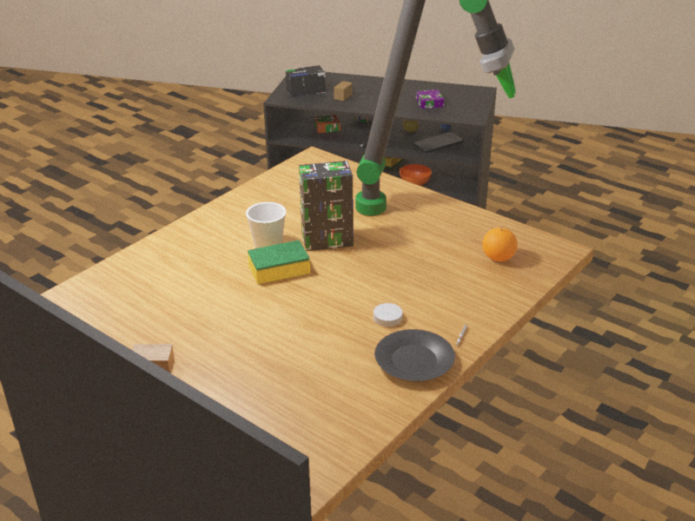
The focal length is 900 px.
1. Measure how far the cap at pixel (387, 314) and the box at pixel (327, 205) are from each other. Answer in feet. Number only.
0.9
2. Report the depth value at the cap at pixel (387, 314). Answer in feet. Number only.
5.5
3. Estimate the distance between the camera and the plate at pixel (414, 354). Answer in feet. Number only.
5.2
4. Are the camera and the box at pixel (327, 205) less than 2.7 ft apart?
nope
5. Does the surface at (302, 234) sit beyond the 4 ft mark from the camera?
yep
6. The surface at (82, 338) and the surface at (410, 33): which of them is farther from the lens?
surface at (410, 33)
